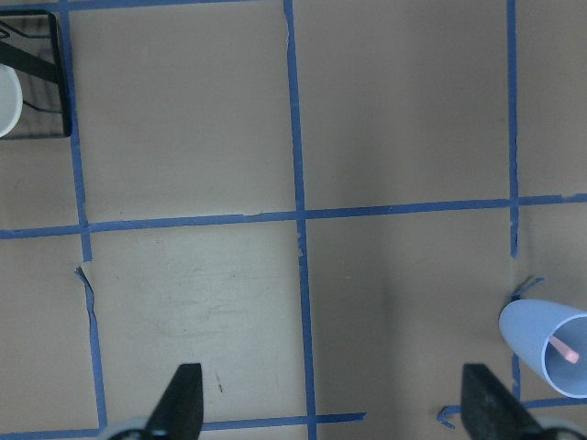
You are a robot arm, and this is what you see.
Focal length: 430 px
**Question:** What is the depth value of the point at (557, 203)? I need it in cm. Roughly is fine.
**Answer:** 48 centimetres.

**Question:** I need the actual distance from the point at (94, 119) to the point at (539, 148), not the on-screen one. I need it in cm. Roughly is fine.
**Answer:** 49 centimetres.

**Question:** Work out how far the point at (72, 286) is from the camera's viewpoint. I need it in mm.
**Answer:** 475 millimetres.

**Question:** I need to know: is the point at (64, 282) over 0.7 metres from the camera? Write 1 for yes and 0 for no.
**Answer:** 0

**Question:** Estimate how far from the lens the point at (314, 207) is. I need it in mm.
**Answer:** 474 millimetres.

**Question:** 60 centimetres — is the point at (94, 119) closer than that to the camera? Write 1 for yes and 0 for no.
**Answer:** 1

